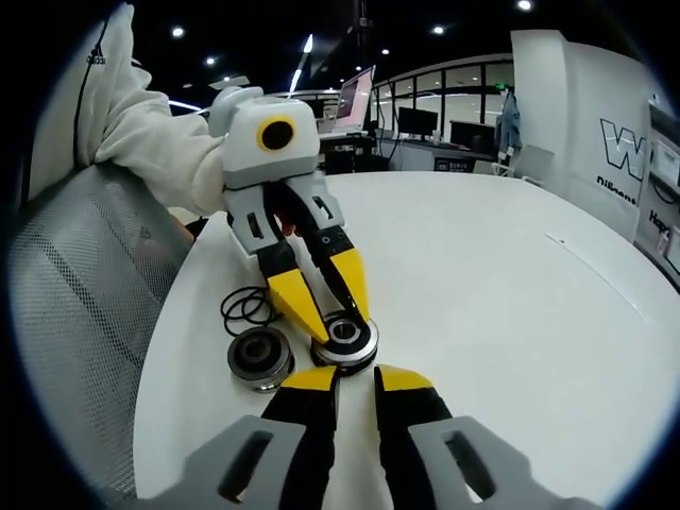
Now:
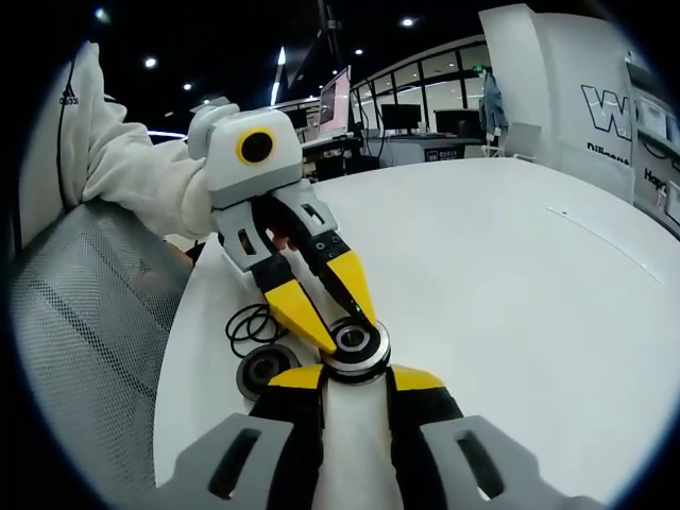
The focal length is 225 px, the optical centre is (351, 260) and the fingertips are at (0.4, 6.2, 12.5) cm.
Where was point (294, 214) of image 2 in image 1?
[305, 205]
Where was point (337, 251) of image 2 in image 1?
[341, 247]
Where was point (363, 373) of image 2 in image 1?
[351, 364]
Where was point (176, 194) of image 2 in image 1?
[189, 168]
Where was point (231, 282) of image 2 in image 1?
[232, 261]
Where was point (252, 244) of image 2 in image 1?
[260, 229]
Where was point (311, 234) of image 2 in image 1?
[319, 227]
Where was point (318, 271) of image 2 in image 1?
[320, 263]
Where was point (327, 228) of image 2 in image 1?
[334, 224]
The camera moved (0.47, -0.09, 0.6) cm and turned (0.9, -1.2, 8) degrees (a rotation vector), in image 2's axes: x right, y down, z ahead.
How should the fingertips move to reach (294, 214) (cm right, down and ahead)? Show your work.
In image 1: (305, 205)
Lens distortion: small
With the camera's turn undone = (305, 205) rotated by (-0.9, 1.2, -8) degrees = (303, 215)
Shift in x = 303 - 294 = 9 px, too small to triangulate
Estimated depth ~ 15.3 cm
Right of the camera ~ -4.0 cm
Down from the camera ~ -3.3 cm
From the fingertips = (right, down, depth) - fingertips = (-4.0, -3.3, 15.3) - (0.4, 6.2, 12.5) = (-4.4, -9.5, 2.8) cm
If I closed now, would that point be between the fingertips? no
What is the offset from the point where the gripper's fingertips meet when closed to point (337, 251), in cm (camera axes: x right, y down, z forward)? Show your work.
In image 1: (341, 247)
Lens distortion: small
With the camera's turn undone = (341, 247) rotated by (-0.9, 1.2, -8) degrees = (344, 252)
Shift in x = 344 - 337 = 7 px, too small to triangulate
Estimated depth ~ 14.4 cm
Right of the camera = (x - centre x) * depth / focal length = (337 - 351) * 14.4 / 225 = -0.9 cm
Down from the camera = (y - centre y) * depth / focal length = (251 - 260) * 14.4 / 225 = -0.6 cm
From the fingertips = (right, down, depth) - fingertips = (-0.9, -0.6, 14.4) - (0.4, 6.2, 12.5) = (-1.3, -6.8, 1.9) cm
If I closed now, would that point be between the fingertips? no
